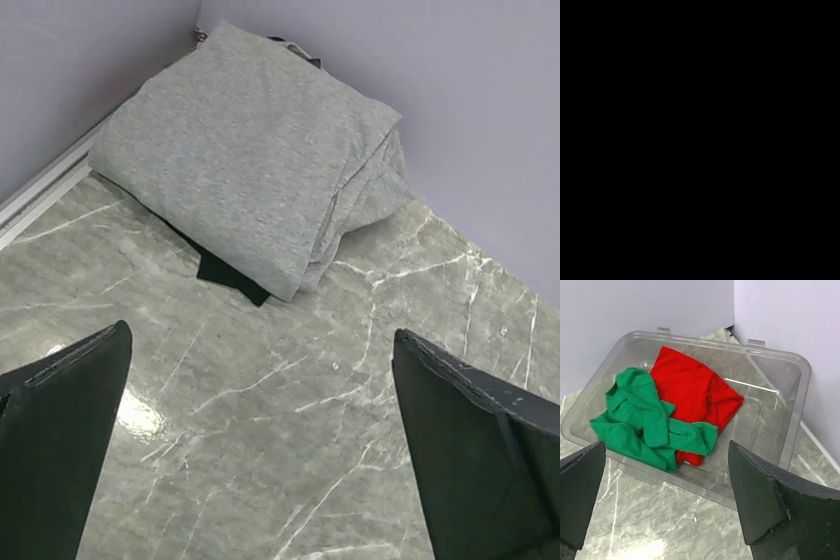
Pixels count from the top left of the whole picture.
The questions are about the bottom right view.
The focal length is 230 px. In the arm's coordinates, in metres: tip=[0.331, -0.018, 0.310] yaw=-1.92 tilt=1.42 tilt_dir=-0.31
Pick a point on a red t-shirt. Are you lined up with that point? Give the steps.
Red t-shirt: at (695, 387)
Where the gripper would land if lowered vertically: (713, 516)
Gap right in the image: about -0.014 m
Gap up in the image: about 0.261 m
Image right, in the arm's axes = (cos(yaw), sin(yaw)) = (cos(-1.92), sin(-1.92)) = (-0.342, -0.940)
Image up, in the arm's axes = (-sin(yaw), cos(yaw)) = (0.940, -0.342)
Move = gap right * image right + gap up * image up = -0.014 * (-0.342, -0.940) + 0.261 * (0.940, -0.342) = (0.250, -0.076) m
New position = tip + move = (0.331, -0.018) + (0.250, -0.076) = (0.581, -0.094) m
Length of the move = sqrt(0.250^2 + (-0.076)^2) = 0.261 m
Lined up (within 0.02 m)? 0.261 >= 0.02, so no
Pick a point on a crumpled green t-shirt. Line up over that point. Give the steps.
Crumpled green t-shirt: at (646, 423)
Where the gripper would land if lowered vertically: (713, 516)
Gap right in the image: about -0.109 m
Gap up in the image: about 0.162 m
Image right, in the arm's axes = (cos(yaw), sin(yaw)) = (cos(-1.92), sin(-1.92)) = (-0.342, -0.940)
Image up, in the arm's axes = (-sin(yaw), cos(yaw)) = (0.940, -0.342)
Move = gap right * image right + gap up * image up = -0.109 * (-0.342, -0.940) + 0.162 * (0.940, -0.342) = (0.190, 0.047) m
New position = tip + move = (0.331, -0.018) + (0.190, 0.047) = (0.521, 0.029) m
Length of the move = sqrt(0.190^2 + 0.047^2) = 0.196 m
Lined up before the move (within 0.02 m)? 0.196 >= 0.02, so no
